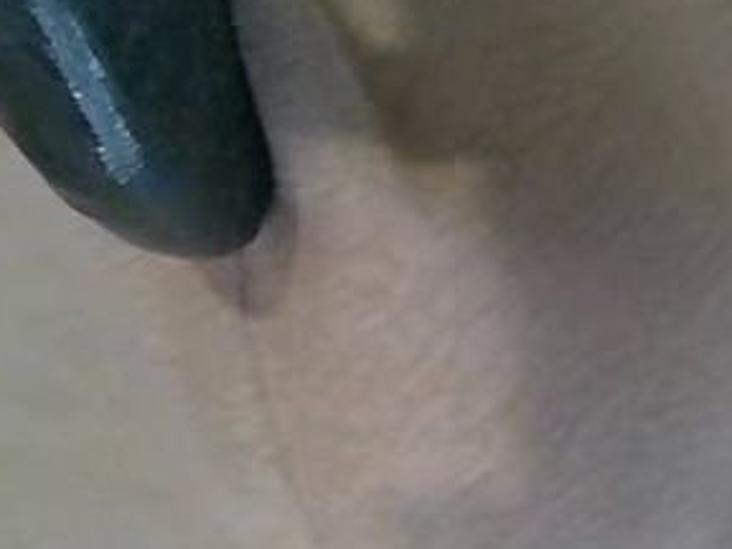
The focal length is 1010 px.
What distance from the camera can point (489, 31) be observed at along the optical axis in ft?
0.338

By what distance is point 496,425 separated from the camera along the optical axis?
0.322ft

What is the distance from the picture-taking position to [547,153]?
99 millimetres

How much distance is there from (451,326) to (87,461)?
24.7 centimetres

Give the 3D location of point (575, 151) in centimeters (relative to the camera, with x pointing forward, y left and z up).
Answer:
(10.0, -2.1, 1.2)

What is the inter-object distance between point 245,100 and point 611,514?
0.055 m

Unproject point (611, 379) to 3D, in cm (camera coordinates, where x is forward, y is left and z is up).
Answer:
(9.9, -2.4, -1.0)

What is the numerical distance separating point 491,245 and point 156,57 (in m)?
0.038

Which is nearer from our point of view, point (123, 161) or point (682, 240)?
point (123, 161)

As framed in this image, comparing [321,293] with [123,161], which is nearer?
[123,161]

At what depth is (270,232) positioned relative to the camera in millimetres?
98

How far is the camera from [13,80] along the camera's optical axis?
0.226 ft

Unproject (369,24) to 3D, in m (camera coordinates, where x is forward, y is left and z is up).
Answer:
(0.100, -0.001, 0.024)

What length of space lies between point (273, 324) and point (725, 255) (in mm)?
47

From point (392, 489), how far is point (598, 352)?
2.5cm

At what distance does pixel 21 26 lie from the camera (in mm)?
65

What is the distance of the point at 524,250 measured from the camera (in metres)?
0.097

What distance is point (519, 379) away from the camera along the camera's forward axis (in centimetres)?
9.7

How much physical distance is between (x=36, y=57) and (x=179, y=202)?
0.059 ft

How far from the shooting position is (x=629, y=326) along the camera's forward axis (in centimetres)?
10.0
